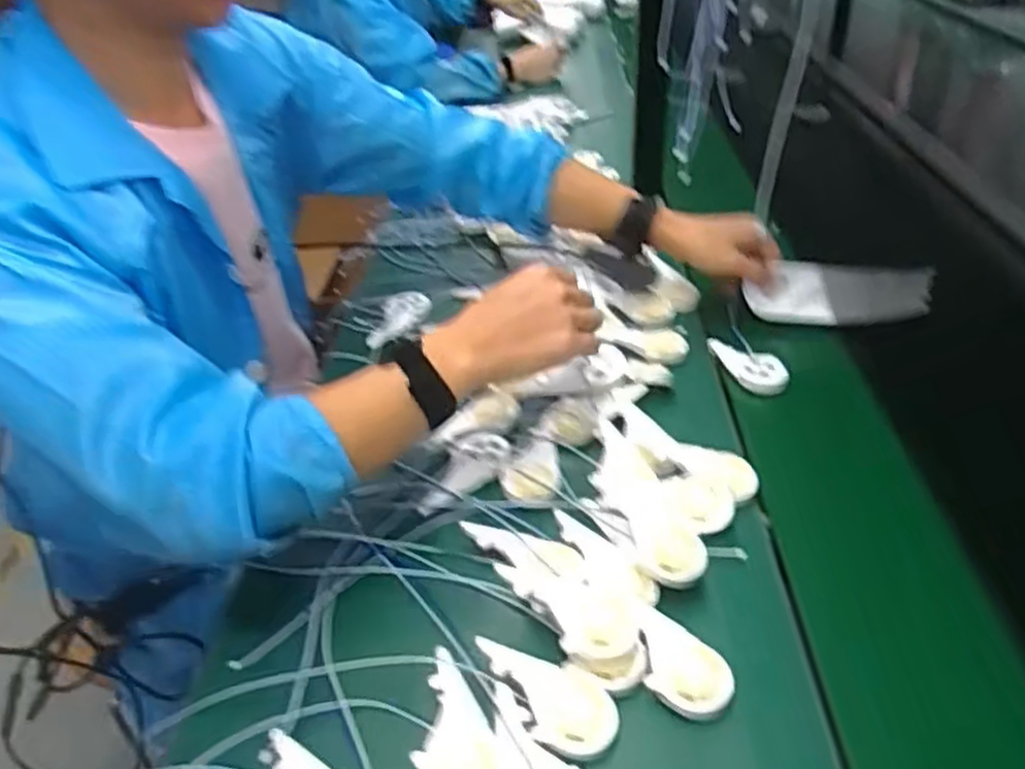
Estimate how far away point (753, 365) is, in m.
0.75
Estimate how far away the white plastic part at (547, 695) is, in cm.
47.1
